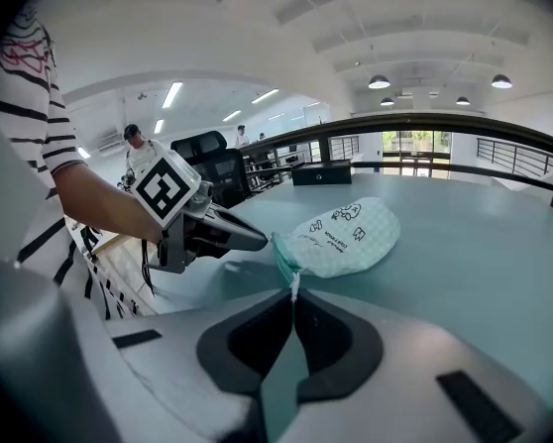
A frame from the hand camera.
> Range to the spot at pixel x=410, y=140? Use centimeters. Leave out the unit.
364.6
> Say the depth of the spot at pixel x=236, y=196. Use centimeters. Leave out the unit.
100.5
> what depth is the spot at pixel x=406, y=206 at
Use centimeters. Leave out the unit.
29.1
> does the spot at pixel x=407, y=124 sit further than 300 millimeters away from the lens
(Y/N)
Y
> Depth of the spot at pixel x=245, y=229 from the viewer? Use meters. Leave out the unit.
0.229
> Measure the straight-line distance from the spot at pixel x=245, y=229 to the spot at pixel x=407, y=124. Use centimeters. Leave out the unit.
77.5
